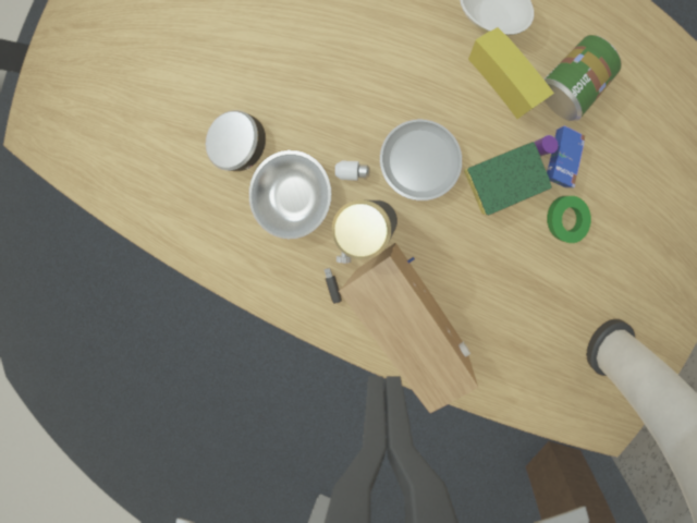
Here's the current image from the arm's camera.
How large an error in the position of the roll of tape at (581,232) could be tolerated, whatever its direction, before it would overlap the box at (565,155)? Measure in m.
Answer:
0.010
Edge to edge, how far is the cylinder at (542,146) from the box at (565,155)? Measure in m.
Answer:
0.009
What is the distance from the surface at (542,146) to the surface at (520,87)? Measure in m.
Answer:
0.073
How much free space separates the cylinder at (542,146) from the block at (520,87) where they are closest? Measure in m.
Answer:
0.035
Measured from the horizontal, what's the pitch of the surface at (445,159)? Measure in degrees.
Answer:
2
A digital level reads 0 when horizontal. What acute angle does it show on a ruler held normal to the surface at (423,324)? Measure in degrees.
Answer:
90
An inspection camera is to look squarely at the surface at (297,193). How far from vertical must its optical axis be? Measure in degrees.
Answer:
0
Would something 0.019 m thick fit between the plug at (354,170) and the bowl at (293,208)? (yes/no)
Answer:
no
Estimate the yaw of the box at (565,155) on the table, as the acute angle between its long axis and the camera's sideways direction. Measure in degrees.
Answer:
74
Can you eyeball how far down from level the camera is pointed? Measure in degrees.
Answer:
74
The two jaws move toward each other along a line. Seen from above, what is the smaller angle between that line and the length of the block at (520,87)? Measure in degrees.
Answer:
52
